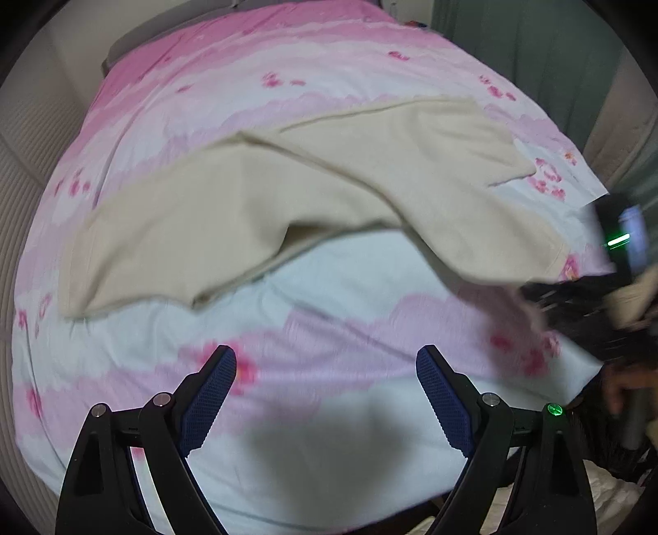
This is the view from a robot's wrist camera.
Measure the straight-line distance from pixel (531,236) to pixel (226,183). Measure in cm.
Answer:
I get 46.3 cm.
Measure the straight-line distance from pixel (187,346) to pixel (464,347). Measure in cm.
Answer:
I get 32.2 cm.
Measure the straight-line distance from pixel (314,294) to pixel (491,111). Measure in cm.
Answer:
I get 58.7 cm.
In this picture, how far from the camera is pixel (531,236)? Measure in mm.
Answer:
Estimated at 285 mm.
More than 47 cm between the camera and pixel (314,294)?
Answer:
no
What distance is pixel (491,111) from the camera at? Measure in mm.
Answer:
400 mm.
